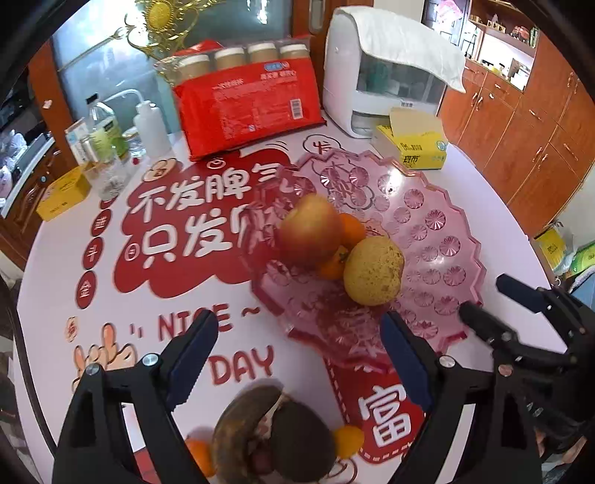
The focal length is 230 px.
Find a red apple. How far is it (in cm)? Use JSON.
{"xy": [311, 231], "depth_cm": 20.3}
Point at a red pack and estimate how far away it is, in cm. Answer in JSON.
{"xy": [230, 108], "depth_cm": 32.9}
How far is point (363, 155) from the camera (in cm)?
29.3
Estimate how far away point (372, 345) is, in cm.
17.6
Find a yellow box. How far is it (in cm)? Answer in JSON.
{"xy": [414, 138], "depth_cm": 35.6}
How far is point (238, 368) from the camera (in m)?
0.21
